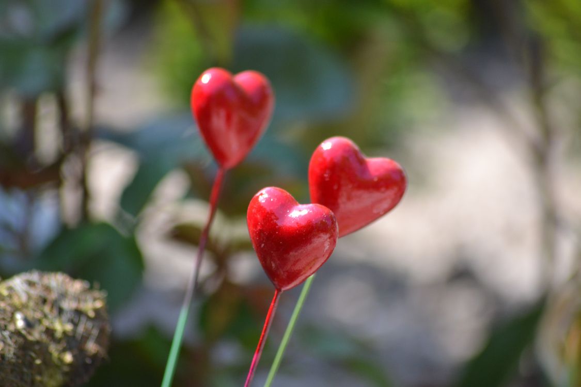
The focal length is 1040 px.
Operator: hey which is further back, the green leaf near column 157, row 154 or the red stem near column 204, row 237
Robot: The green leaf
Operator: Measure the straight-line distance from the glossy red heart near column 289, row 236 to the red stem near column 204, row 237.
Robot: 4.1 centimeters
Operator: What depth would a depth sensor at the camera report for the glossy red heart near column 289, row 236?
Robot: 29.5 centimeters
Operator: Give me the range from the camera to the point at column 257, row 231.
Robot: 29.7 centimeters
